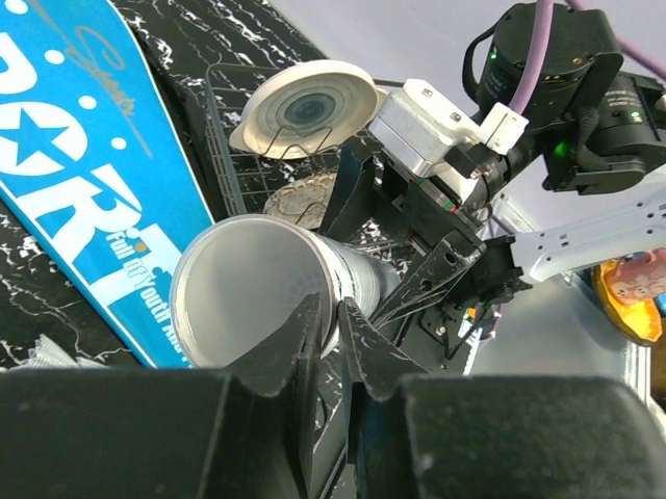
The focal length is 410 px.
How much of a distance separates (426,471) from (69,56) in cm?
62.4

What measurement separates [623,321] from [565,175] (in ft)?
2.38

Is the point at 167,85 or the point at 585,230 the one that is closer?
the point at 585,230

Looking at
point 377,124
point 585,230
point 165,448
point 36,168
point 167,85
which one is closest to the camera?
point 165,448

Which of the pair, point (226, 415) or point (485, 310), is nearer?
point (226, 415)

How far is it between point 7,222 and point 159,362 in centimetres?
21.2

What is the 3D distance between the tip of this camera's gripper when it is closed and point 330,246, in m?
0.04

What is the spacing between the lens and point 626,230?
0.47 metres

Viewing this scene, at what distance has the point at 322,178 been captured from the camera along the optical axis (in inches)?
19.43

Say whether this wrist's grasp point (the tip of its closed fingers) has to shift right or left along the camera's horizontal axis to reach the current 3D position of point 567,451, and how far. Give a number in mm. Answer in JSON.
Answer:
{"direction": "right", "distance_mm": 19}

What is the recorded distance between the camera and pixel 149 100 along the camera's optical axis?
52.5cm

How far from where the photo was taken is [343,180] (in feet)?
0.91

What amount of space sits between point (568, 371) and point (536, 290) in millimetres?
161

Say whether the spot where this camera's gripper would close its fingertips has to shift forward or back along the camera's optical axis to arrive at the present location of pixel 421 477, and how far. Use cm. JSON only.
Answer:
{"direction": "back", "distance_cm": 11.4}

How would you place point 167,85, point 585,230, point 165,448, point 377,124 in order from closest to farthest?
point 165,448, point 377,124, point 585,230, point 167,85

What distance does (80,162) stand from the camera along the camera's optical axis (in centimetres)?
45.7

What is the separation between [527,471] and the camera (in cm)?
2.9

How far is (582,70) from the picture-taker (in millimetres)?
220

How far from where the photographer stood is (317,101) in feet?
1.72

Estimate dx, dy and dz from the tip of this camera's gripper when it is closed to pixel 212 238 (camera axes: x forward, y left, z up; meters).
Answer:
(0.018, 0.048, 0.025)

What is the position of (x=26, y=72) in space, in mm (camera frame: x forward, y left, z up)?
(463, 355, 209)

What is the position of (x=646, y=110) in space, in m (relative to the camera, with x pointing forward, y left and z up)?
(0.287, -0.223, 0.102)

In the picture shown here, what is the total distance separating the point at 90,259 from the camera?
1.385 feet

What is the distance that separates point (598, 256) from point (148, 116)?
23.30 inches

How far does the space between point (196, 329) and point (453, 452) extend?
6.18 inches

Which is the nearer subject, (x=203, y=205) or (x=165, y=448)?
(x=165, y=448)

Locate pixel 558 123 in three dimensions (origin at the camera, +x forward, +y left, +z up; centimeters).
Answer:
(26.9, -15.0, 8.7)
